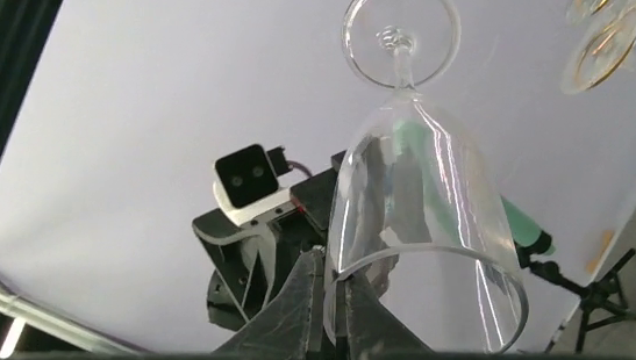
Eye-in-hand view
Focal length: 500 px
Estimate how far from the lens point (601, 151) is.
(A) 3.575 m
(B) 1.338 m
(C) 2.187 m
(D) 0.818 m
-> D
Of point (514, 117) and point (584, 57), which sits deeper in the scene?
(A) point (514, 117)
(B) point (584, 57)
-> A
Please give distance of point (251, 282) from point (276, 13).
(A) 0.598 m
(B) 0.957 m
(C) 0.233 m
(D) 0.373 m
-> A
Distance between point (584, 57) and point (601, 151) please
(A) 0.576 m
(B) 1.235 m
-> A
